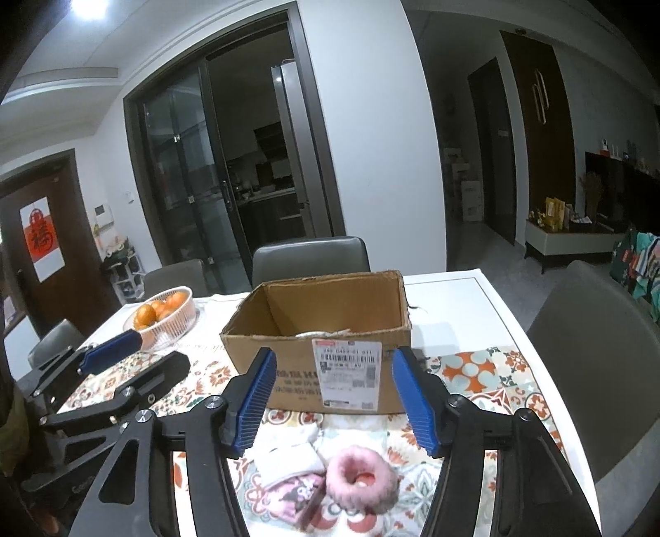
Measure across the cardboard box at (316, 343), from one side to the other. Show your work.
True size: about 20.2 cm
Edges: (312, 277), (322, 412)
Apparent size = sqrt((322 - 312)^2 + (412 - 277)^2) = 135 px
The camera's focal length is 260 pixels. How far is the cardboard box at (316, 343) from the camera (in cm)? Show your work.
Distance = focal length * true size / apparent size = 260 * 20.2 / 135 = 38.9 cm
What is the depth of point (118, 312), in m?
0.85
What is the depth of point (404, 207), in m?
1.33
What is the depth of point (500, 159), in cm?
218.0
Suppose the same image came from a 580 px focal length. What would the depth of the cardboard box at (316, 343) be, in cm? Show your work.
Distance = focal length * true size / apparent size = 580 * 20.2 / 135 = 86.8 cm
